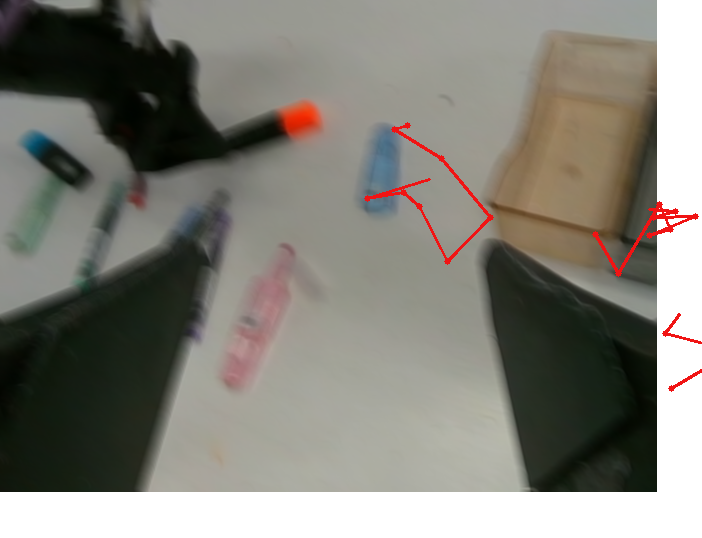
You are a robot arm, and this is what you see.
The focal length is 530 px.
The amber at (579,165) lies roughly 0.316 m from the fingertips.
